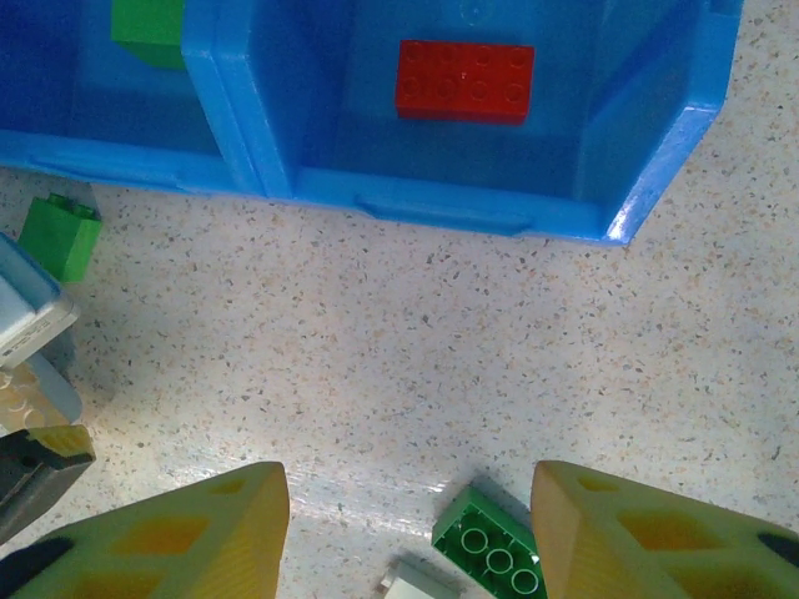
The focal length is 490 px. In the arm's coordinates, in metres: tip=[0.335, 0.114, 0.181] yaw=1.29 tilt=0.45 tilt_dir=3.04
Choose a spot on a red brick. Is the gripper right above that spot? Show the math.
Red brick: at (465, 81)
Where the gripper would land: (434, 363)
Offset right in the picture ≈ 0.017 m
Offset up in the picture ≈ 0.137 m
Picture right, in the arm's axes = (cos(yaw), sin(yaw)) = (cos(1.29), sin(1.29)) = (0.277, 0.961)
Picture up, in the arm's axes = (-sin(yaw), cos(yaw)) = (-0.961, 0.277)
Move = offset right × picture right + offset up × picture up = 0.017 × (0.277, 0.961) + 0.137 × (-0.961, 0.277) = (-0.127, 0.054) m
Target = tip + move = (0.335, 0.114) + (-0.127, 0.054) = (0.208, 0.168) m
Distance to move = √((-0.127)² + 0.054²) = 0.138 m
Lined up (within 0.02 m)? 0.138 ≥ 0.02, so no
